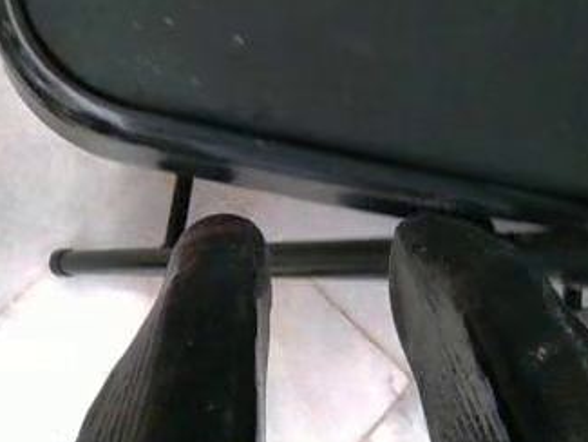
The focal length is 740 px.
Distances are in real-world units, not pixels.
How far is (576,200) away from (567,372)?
9.79 inches

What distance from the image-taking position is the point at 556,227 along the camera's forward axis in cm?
30.0

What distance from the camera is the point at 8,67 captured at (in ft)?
0.88

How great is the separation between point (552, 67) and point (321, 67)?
96 mm

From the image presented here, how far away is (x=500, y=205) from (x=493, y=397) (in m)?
0.24

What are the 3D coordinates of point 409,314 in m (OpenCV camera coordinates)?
(0.015, 0.012, 0.098)

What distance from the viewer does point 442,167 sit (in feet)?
0.95

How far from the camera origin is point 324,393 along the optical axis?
0.68 metres

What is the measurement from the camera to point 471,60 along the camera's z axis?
0.963 feet

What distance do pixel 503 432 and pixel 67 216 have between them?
62.5cm

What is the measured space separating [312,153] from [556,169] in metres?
0.10

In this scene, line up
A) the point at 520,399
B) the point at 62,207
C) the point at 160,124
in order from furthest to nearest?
the point at 62,207
the point at 160,124
the point at 520,399

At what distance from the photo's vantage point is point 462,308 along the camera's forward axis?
0.246 feet

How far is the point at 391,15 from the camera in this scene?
0.29m

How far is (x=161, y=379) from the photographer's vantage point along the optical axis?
6.3 centimetres

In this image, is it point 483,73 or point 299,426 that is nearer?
point 483,73

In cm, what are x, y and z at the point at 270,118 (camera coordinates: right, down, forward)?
(-0.9, -3.9, 27.7)

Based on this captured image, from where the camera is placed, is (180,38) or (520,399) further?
(180,38)

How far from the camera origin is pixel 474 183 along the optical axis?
0.956 feet

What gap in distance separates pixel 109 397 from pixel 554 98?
0.884 ft

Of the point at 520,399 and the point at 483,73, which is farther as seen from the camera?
the point at 483,73

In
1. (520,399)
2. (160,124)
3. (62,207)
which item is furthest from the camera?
(62,207)

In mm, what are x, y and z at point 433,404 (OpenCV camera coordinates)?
(17, 22, 91)
